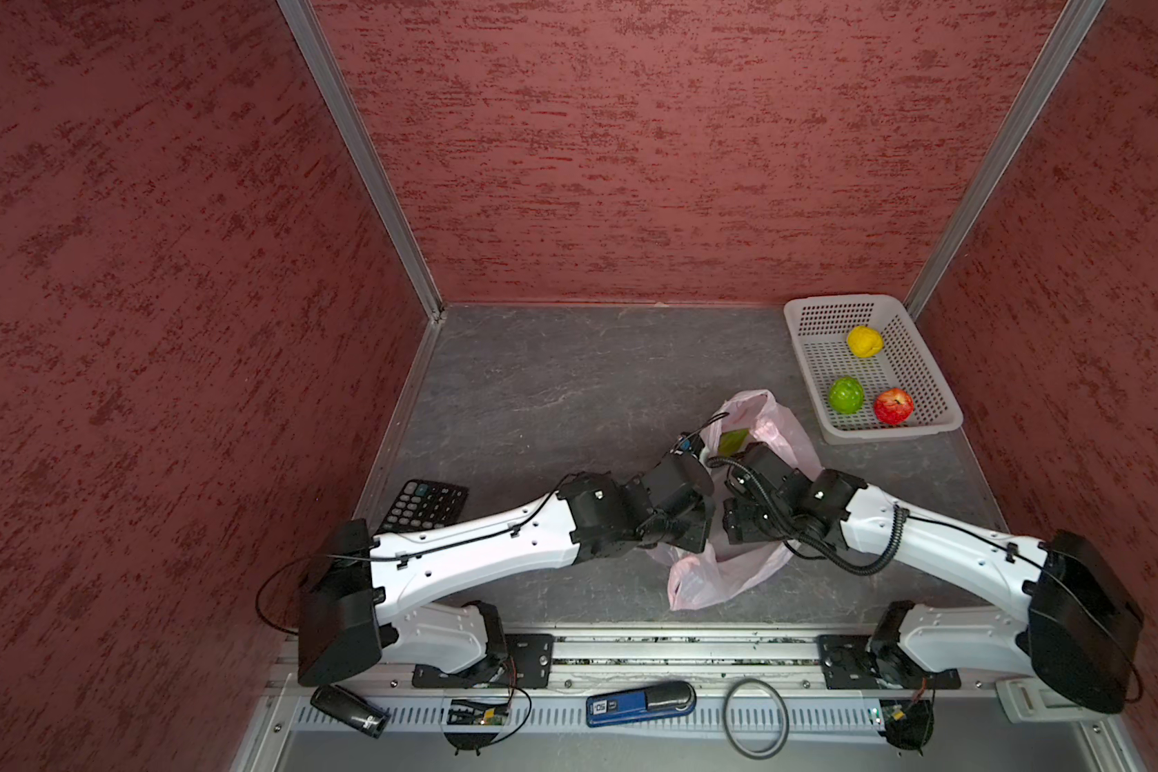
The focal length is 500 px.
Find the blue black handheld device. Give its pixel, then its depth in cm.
(676, 696), 67.7 cm
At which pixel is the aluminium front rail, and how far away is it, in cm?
(756, 663), 76.5 cm
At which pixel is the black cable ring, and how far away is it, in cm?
(751, 680), 73.3 cm
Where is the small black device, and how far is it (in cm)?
(357, 712), 68.5 cm
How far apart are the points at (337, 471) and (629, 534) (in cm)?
65.6
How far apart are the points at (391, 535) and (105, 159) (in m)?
0.49
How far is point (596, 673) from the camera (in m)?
0.74
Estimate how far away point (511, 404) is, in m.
1.06
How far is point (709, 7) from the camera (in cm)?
77.2
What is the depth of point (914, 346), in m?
1.05
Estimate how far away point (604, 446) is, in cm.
99.3
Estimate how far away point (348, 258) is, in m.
0.93
